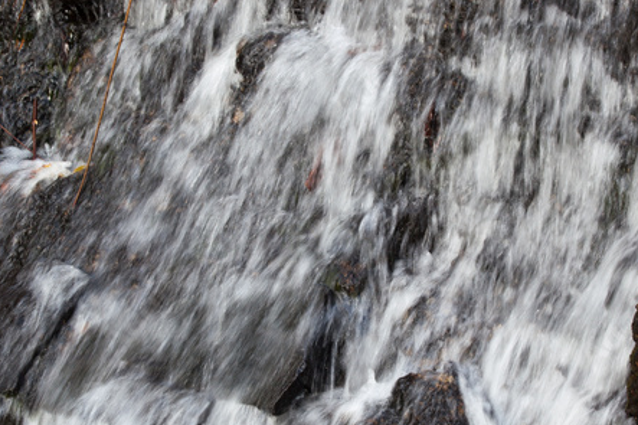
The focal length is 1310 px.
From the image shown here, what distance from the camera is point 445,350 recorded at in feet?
11.5

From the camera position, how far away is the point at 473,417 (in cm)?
333

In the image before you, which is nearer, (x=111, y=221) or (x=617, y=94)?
(x=617, y=94)

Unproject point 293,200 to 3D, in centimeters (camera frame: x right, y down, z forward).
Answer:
(-8, -3, 395)

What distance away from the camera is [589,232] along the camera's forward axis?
3.48 meters

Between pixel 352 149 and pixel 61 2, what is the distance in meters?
1.49

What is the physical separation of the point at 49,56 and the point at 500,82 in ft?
6.15

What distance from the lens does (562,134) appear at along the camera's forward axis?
358 centimetres

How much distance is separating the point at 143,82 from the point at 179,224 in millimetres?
647

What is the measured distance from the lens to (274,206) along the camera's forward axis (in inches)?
157

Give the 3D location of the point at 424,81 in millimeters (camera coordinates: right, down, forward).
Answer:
(308, -383, 3864)

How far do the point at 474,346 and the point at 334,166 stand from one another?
2.47 feet

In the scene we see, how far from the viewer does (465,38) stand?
381cm

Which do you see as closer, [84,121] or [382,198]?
[382,198]

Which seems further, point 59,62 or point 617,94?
point 59,62

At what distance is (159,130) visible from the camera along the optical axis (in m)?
4.40

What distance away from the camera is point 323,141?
3972mm

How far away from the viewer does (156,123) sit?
4.43 metres

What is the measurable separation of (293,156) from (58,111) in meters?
1.15

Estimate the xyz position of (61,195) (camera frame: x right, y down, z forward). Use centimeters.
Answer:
(-88, -6, 449)

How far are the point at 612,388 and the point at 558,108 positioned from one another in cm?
81
